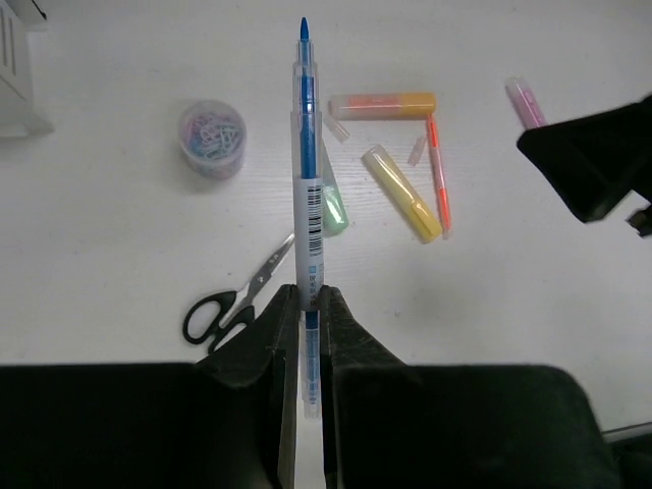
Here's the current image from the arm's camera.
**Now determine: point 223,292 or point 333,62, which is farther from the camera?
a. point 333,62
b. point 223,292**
a. point 333,62

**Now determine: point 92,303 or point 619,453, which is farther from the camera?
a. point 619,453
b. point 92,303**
a. point 619,453

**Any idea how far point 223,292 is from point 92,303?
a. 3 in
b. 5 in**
b. 5 in

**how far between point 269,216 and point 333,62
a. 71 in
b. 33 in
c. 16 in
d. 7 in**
d. 7 in

